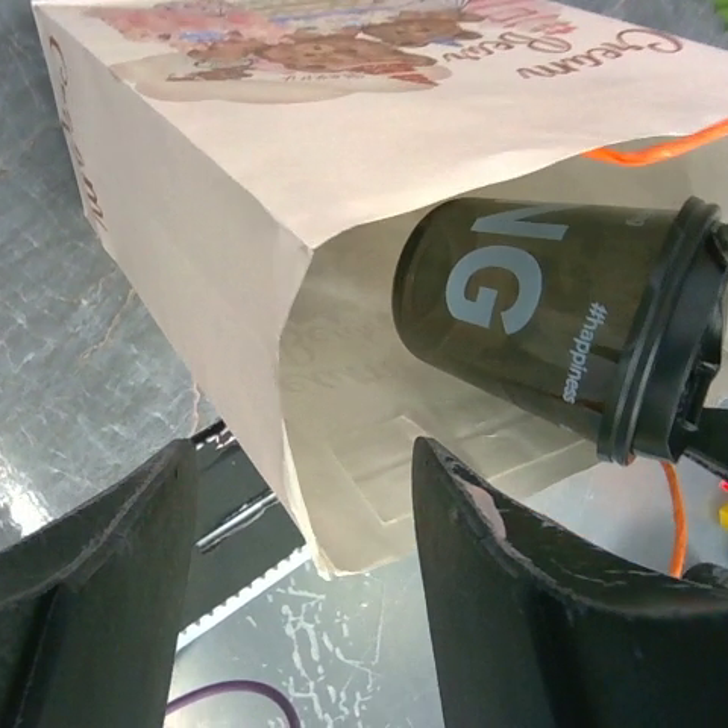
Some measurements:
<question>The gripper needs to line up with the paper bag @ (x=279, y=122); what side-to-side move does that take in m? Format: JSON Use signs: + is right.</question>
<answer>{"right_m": -0.005}</answer>
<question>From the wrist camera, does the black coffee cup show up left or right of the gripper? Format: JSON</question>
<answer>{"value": "right"}</answer>
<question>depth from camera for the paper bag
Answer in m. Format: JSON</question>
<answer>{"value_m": 0.155}</answer>
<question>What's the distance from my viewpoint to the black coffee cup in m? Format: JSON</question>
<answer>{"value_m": 0.199}</answer>
